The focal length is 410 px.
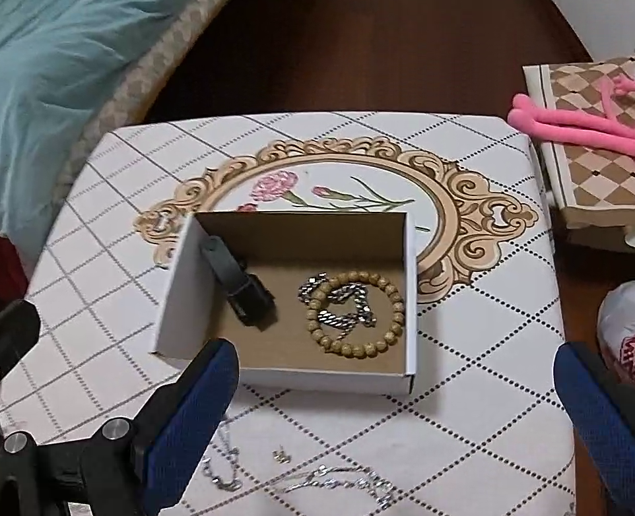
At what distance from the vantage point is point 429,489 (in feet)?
0.83

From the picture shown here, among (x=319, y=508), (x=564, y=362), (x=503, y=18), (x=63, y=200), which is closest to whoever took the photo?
(x=564, y=362)

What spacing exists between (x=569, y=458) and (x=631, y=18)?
1123mm

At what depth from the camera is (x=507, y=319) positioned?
30.3 cm

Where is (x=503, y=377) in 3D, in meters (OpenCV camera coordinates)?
(0.140, 0.095, 0.281)

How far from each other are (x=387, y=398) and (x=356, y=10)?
1.60 meters

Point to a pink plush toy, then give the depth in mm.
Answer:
(609, 136), 623 mm

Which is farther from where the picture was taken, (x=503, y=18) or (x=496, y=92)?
(x=503, y=18)

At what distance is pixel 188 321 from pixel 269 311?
0.231ft

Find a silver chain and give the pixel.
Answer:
(336,318)

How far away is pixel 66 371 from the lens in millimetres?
350

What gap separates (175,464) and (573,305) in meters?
0.84

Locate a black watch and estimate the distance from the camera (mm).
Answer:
(240,286), 309 mm

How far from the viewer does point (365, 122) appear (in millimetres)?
442

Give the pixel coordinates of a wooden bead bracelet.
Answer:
(379, 346)

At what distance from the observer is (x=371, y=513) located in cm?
25.2

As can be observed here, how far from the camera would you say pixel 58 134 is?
0.46m

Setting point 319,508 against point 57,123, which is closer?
point 319,508

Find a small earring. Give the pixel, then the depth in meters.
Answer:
(283,454), 0.285 meters

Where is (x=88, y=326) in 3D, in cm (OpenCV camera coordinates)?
(-24.0, 7.3, 37.1)

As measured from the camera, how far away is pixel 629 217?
555 mm

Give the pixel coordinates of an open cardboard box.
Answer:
(181,283)

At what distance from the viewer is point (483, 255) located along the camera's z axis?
0.34 metres
